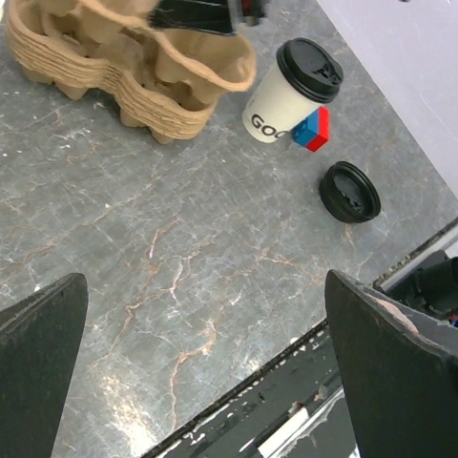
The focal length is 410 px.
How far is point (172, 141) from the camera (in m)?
0.487
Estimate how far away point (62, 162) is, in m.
0.407
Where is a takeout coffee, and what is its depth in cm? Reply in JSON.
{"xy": [291, 90], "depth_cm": 47.6}
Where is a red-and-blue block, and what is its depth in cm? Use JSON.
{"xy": [311, 128], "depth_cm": 57.9}
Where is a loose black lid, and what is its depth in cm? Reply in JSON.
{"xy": [349, 191], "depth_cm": 58.2}
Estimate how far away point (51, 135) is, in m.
0.414
